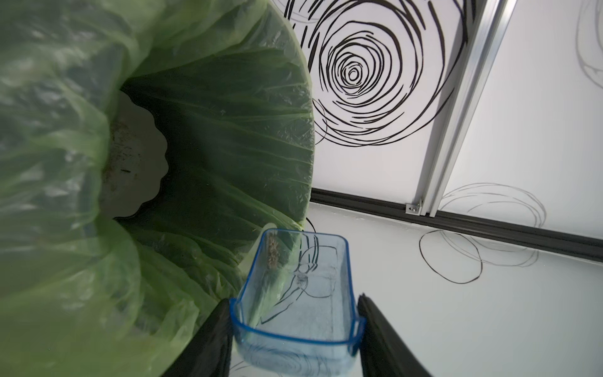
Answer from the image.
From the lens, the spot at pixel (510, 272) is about 41.9 cm away.
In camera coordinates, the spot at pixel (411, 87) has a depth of 36.7 cm.
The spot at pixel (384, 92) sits 38.9 cm from the camera.
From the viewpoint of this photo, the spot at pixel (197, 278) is 16.6 cm away.
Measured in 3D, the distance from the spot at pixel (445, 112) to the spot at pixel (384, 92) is 10.9 cm.
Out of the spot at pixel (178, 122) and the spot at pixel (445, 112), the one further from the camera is the spot at pixel (445, 112).
